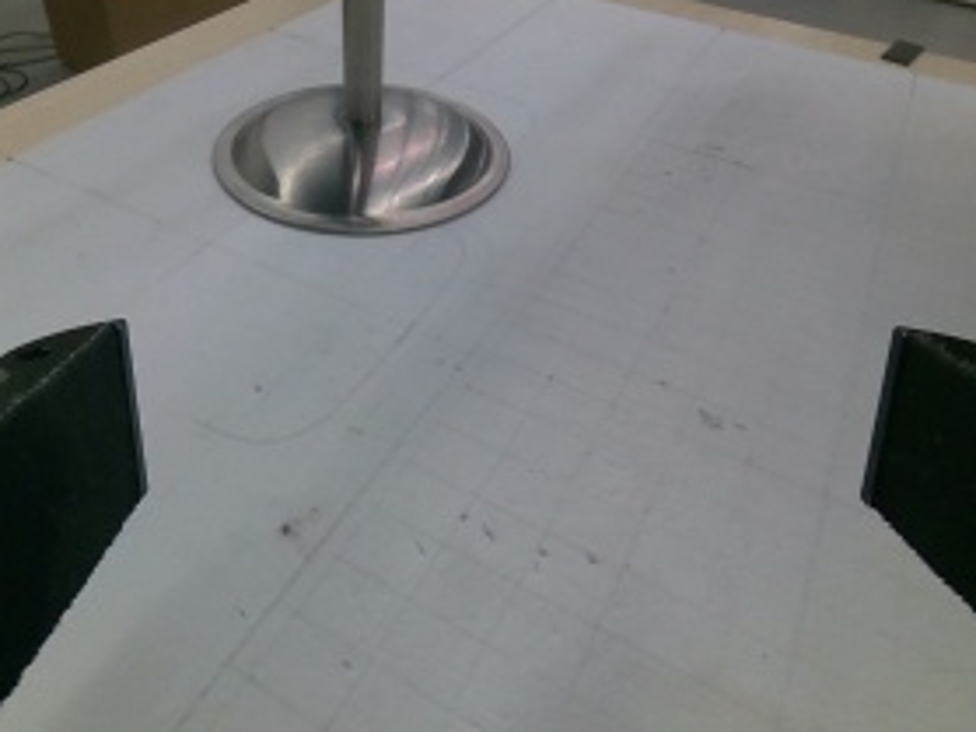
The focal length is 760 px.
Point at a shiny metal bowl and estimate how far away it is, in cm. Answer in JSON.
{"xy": [295, 155], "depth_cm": 36.9}
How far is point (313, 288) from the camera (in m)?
0.306
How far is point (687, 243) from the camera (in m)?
0.343
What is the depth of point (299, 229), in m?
0.338
